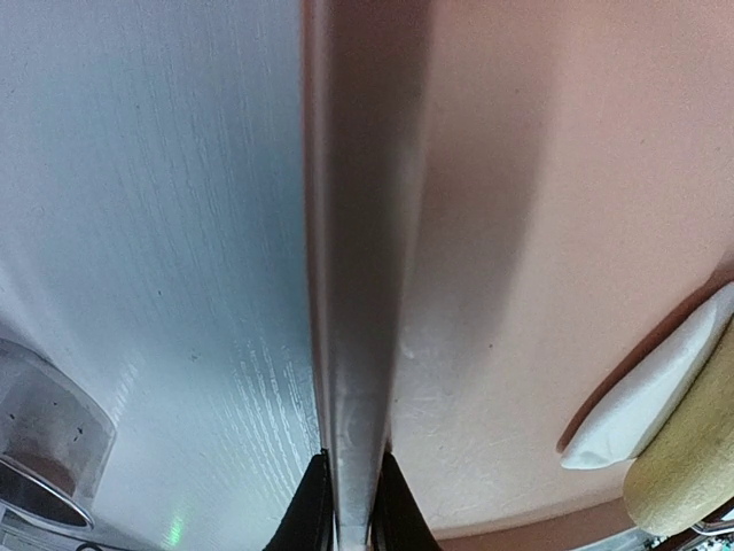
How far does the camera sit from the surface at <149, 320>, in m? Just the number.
0.082
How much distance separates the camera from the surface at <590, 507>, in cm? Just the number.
15.3
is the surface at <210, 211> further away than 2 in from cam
yes
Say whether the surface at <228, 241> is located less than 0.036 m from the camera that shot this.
no
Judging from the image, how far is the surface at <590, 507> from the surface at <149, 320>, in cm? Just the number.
21.7
